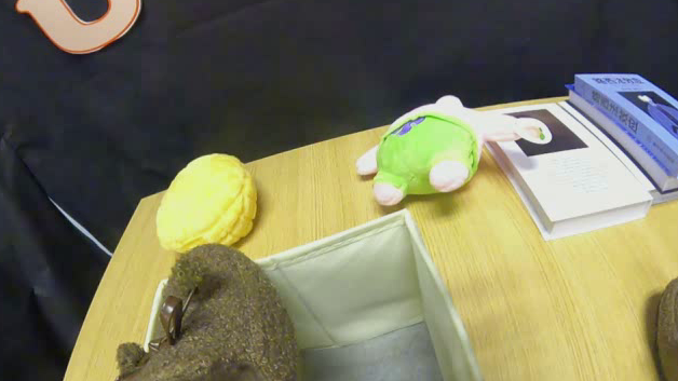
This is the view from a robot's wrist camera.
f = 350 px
1. Tell me how far into the scene the spot at pixel (301, 23) sits, measured from the camera. In cm, please. No need to be exact.
60 centimetres
2. Need depth of the spot at pixel (398, 97) from the camera. In cm, please. No need to be exact.
70 centimetres
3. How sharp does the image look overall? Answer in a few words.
Somewhat soft and slightly blurry.
4. Please determine how far apart the table seen at (582, 301) and the spot at pixel (301, 23) are. In cm, please. No need to be exact.
65 centimetres
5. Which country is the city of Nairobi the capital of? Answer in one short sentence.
Nairobi is the capital of Kenya.
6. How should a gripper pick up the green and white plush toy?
Close gently around its soft green body and lift it slowly.
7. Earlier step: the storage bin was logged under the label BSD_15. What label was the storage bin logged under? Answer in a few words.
BSD_15
8. What's the range from the camera to the table seen at (582, 301) in cm? No need to be exact.
28 centimetres
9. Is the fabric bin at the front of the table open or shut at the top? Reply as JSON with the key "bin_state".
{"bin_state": "open"}
